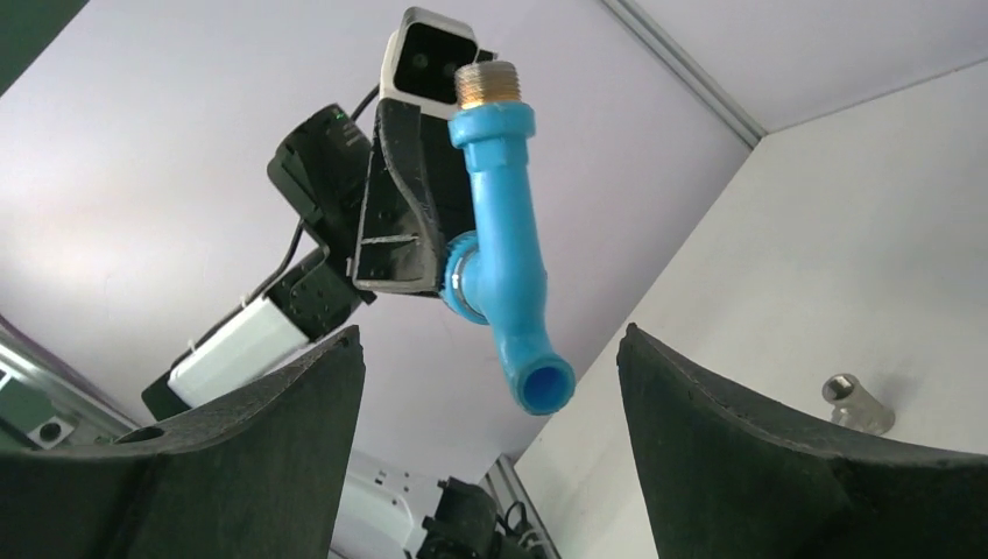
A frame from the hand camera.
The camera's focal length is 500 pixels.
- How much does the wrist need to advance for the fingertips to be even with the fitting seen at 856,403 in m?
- 0.070 m
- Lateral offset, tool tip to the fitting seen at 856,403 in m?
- right by 0.253 m
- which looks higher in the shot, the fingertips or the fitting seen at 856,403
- the fingertips
